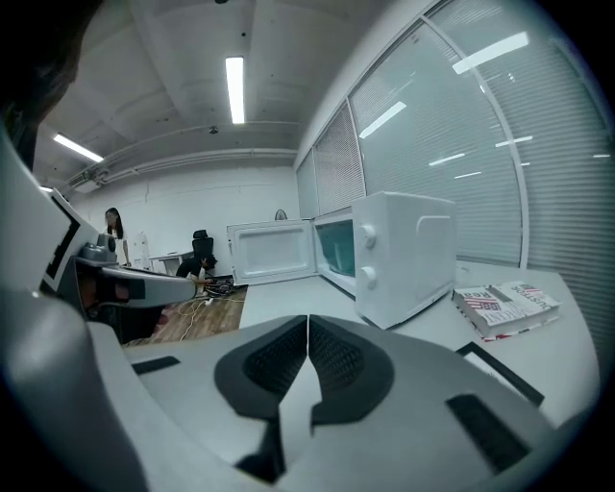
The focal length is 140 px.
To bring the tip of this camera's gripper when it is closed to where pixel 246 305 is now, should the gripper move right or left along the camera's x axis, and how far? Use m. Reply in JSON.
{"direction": "left", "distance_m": 0.179}

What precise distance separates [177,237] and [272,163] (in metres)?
2.843

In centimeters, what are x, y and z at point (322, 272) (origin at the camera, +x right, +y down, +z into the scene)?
(5.8, 11.5, 57.7)

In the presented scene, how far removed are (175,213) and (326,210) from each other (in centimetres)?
339.5

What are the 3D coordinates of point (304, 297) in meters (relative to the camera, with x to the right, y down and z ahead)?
(-0.012, 0.165, 0.433)

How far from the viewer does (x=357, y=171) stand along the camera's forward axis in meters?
1.274

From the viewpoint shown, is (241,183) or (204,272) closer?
(204,272)

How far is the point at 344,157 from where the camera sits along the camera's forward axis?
4.711ft

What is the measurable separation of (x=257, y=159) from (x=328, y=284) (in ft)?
11.841

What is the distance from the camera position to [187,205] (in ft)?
8.924

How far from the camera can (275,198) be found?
10.612 feet

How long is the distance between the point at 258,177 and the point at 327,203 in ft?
6.802

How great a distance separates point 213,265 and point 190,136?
3.029 m

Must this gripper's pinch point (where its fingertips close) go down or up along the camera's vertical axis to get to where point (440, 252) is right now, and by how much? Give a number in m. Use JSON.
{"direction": "up", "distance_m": 0.035}

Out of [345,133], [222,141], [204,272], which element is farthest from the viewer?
[222,141]

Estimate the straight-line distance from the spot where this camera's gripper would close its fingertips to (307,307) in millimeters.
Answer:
286

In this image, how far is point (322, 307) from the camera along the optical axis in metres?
0.357

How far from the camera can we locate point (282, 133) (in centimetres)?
290.8

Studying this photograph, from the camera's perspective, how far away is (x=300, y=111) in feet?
7.793

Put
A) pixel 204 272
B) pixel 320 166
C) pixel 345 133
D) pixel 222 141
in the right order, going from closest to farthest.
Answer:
pixel 345 133 < pixel 320 166 < pixel 204 272 < pixel 222 141

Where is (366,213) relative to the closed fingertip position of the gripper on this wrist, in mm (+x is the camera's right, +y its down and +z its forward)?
(111, -107, 139)

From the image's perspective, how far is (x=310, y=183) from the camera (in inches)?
97.30

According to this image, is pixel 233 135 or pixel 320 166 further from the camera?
pixel 233 135

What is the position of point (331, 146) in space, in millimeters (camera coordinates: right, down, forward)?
(296, -1257, 1653)

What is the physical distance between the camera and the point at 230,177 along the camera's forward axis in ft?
9.706

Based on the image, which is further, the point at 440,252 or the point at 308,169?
the point at 308,169

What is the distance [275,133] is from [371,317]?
3908 millimetres
